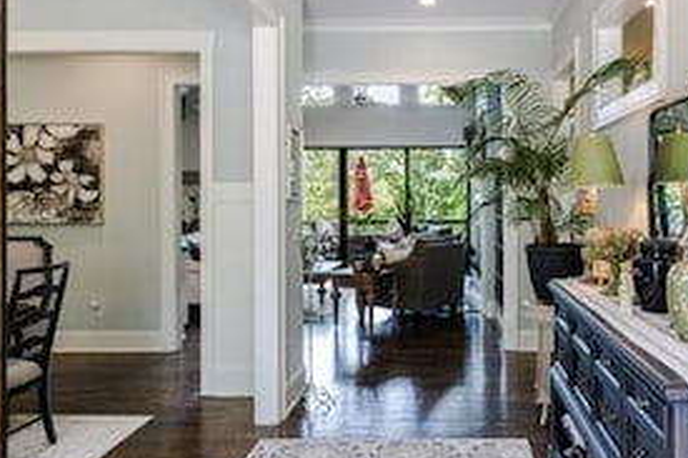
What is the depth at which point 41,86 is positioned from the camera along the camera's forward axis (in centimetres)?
681

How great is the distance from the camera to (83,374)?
611 centimetres

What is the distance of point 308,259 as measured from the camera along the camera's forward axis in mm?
10241

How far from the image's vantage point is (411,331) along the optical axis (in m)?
7.45

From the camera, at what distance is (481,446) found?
394 cm

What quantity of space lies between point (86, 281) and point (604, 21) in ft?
16.0

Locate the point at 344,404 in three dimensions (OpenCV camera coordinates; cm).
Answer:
(3, 115, 495)

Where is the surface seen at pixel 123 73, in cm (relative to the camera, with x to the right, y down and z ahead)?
(-187, -137, 672)

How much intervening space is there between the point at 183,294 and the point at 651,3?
191 inches

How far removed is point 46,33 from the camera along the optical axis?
5.68 m

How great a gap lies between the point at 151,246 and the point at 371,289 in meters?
2.19

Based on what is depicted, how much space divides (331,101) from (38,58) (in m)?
5.25

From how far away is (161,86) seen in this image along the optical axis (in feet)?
21.9

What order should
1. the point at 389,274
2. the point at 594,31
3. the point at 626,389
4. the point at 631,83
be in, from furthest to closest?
the point at 389,274
the point at 594,31
the point at 631,83
the point at 626,389

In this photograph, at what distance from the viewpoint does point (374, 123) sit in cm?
1146

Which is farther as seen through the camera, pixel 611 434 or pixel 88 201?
pixel 88 201

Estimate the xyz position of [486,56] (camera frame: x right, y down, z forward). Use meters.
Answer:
(1.33, -1.59, 6.60)

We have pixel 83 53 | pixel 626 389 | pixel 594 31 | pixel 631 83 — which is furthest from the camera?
pixel 83 53

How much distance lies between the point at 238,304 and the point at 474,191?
5.06m

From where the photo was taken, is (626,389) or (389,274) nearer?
(626,389)

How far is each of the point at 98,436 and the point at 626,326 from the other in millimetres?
3313

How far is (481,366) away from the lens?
585cm

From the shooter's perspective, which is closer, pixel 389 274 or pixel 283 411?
pixel 283 411
